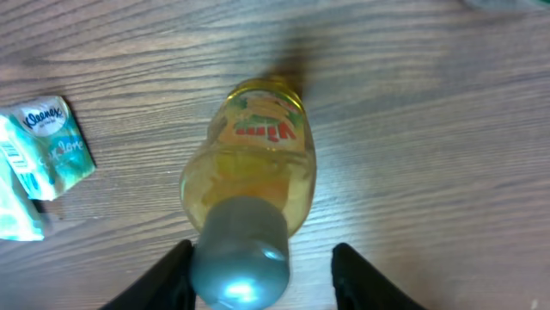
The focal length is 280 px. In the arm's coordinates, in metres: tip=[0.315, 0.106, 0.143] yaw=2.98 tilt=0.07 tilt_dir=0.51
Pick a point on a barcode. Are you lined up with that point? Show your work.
Barcode: pixel (18, 162)
Where the gripper would land: (272, 256)
Offset right in the image: about -0.201 m
Offset up in the image: about -0.028 m (measured parallel to the ground, though from here the point appears above the landing spot)
Image right, in the arm's axes = (cos(yaw), sin(yaw)) = (cos(2.98), sin(2.98)) = (-0.987, 0.161)
Image up, in the arm's axes = (-sin(yaw), cos(yaw)) = (-0.161, -0.987)
Move = offset right * image right + offset up * image up = -0.201 * (-0.987, 0.161) + (-0.028) * (-0.161, -0.987) = (0.203, -0.005) m
Target = tip + move = (0.315, 0.106) + (0.203, -0.005) = (0.518, 0.101) m
Length of the move = sqrt(0.203^2 + (-0.005)^2) = 0.203 m
Lined up (within 0.02 m)? 0.203 >= 0.02, so no
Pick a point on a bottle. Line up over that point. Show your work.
Bottle: pixel (251, 168)
Where the gripper would land: (272, 256)
Offset right in the image: about -0.010 m
Offset up in the image: about 0.022 m
Image right, in the arm's axes = (cos(yaw), sin(yaw)) = (cos(2.98), sin(2.98)) = (-0.987, 0.161)
Image up, in the arm's axes = (-sin(yaw), cos(yaw)) = (-0.161, -0.987)
Move = offset right * image right + offset up * image up = -0.010 * (-0.987, 0.161) + 0.022 * (-0.161, -0.987) = (0.006, -0.023) m
Target = tip + move = (0.315, 0.106) + (0.006, -0.023) = (0.321, 0.083) m
Length of the move = sqrt(0.006^2 + (-0.023)^2) = 0.024 m
Lined up to begin with (within 0.02 m)? 0.024 >= 0.02, so no
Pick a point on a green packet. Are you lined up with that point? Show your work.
Green packet: pixel (43, 145)
Where the gripper would land: (272, 256)
Offset right in the image: about -0.186 m
Offset up in the image: about -0.019 m (measured parallel to the ground, though from here the point appears above the landing spot)
Image right, in the arm's axes = (cos(yaw), sin(yaw)) = (cos(2.98), sin(2.98)) = (-0.987, 0.161)
Image up, in the arm's axes = (-sin(yaw), cos(yaw)) = (-0.161, -0.987)
Move = offset right * image right + offset up * image up = -0.186 * (-0.987, 0.161) + (-0.019) * (-0.161, -0.987) = (0.187, -0.011) m
Target = tip + move = (0.315, 0.106) + (0.187, -0.011) = (0.502, 0.095) m
Length of the move = sqrt(0.187^2 + (-0.011)^2) = 0.187 m
Lined up (within 0.02 m)? 0.187 >= 0.02, so no
